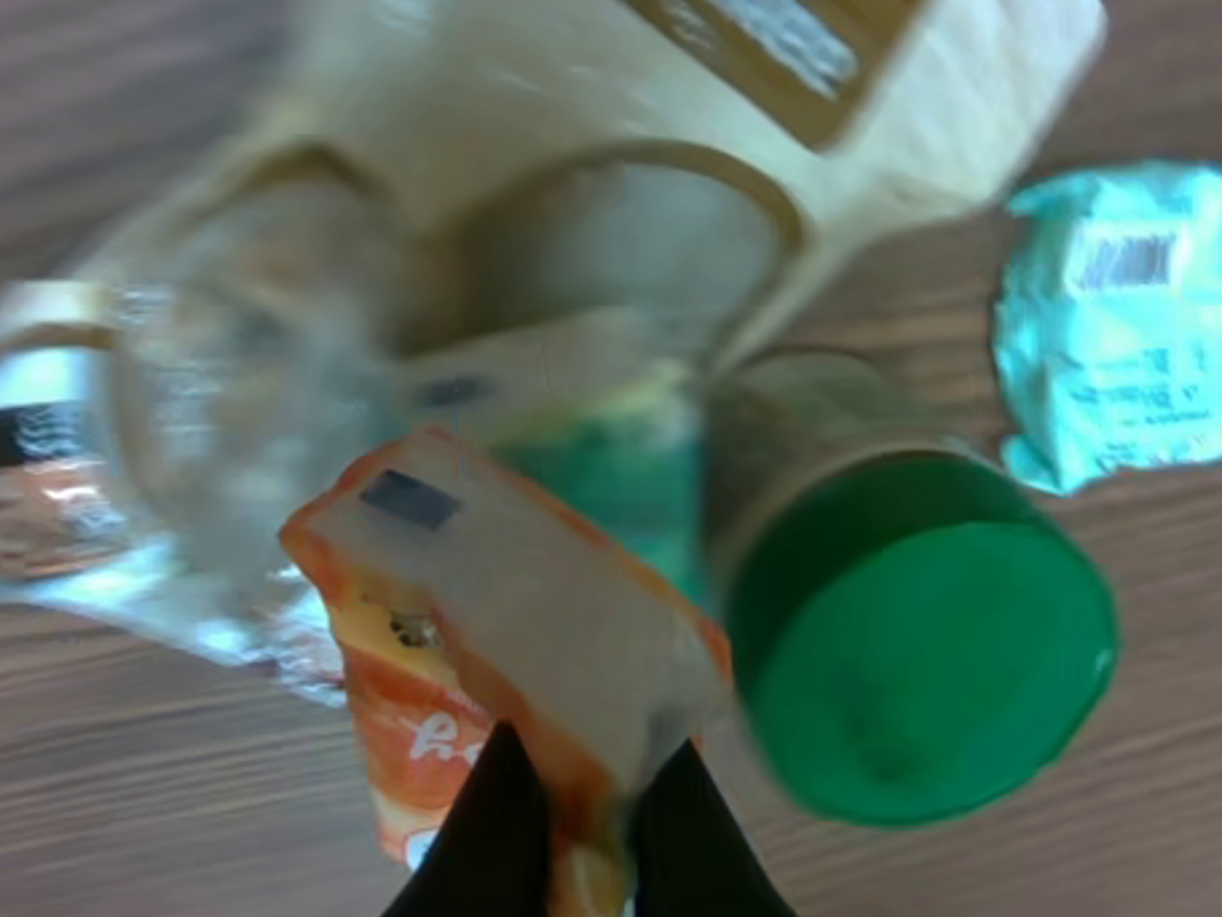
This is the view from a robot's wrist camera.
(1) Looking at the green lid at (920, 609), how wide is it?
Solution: 6.1 centimetres
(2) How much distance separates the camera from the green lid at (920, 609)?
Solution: 14.0 centimetres
